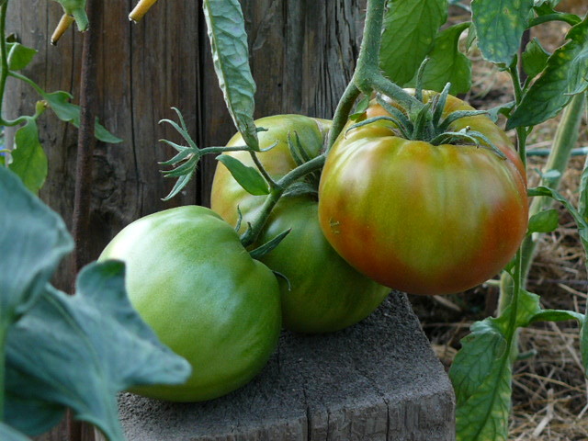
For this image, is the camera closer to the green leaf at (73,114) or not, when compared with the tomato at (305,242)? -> no
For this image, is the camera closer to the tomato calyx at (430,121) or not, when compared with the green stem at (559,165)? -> yes
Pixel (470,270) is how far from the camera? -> 42.6 cm
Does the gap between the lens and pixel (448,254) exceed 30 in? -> no
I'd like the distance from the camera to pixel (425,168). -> 41.4 cm
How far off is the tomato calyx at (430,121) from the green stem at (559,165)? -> 28.7 cm
